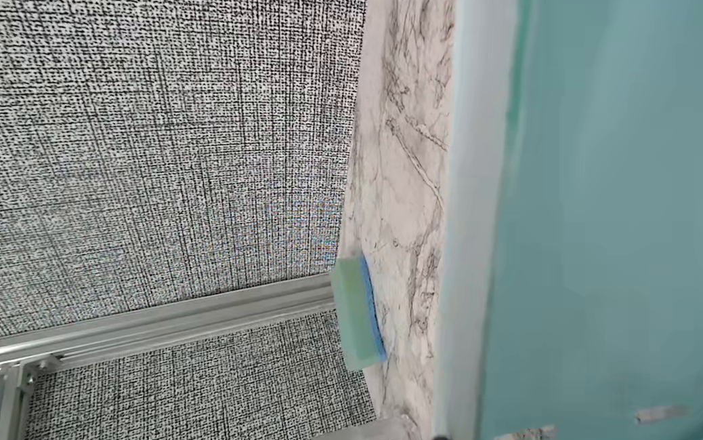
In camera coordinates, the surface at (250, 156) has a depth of 0.565 m.
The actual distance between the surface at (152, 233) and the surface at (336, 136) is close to 0.245 m.
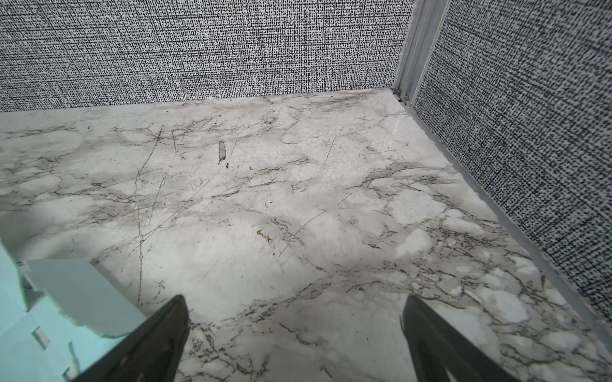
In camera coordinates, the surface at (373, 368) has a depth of 0.148 m.
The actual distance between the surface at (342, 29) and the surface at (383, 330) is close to 0.420 m.
